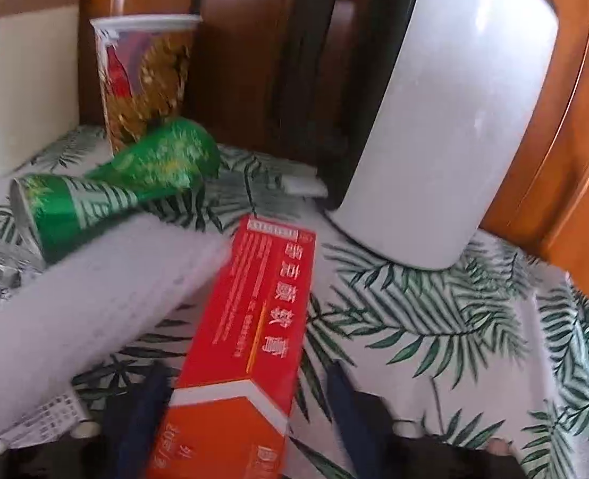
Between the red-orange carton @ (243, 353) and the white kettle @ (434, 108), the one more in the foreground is the red-orange carton.
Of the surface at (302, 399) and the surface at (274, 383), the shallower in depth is the surface at (274, 383).
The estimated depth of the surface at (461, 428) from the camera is 137 mm.
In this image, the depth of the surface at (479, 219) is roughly 223 mm.
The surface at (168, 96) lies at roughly 228 mm from the camera.
